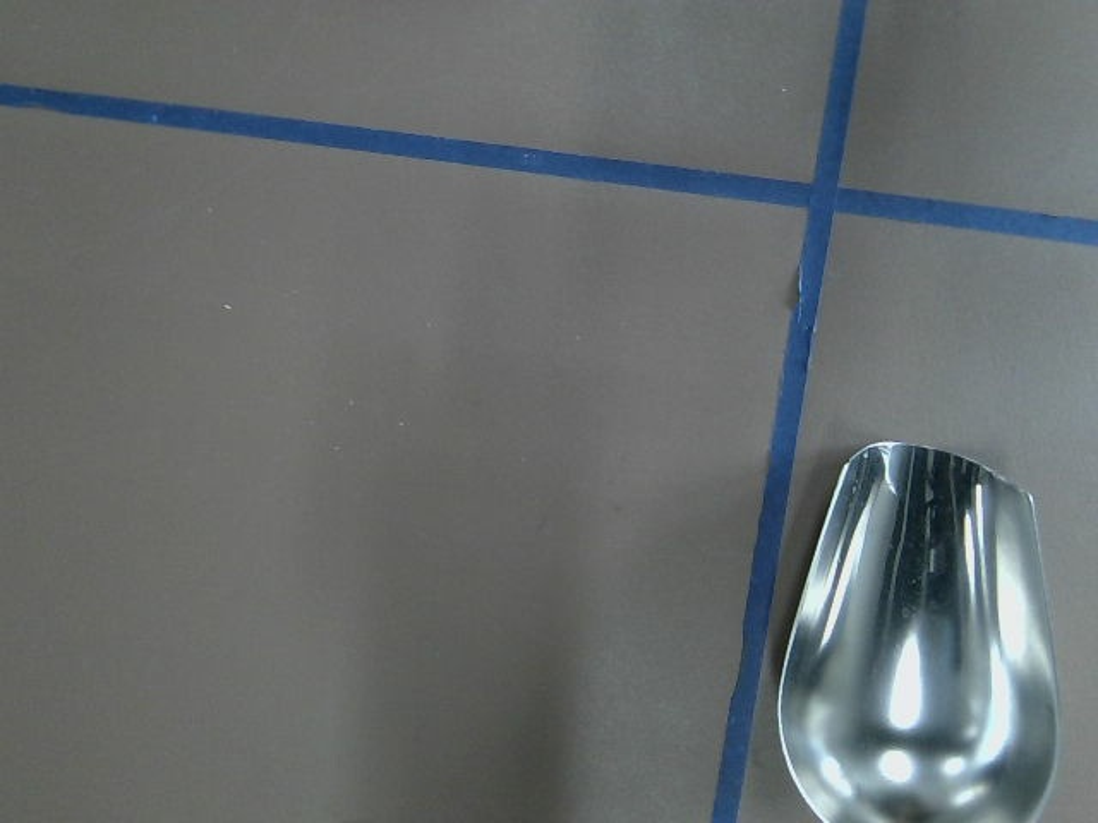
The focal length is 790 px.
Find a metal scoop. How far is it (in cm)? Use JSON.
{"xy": [917, 698], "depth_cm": 30.0}
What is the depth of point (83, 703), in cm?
34.4
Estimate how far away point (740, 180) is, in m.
0.32
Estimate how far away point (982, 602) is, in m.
0.30
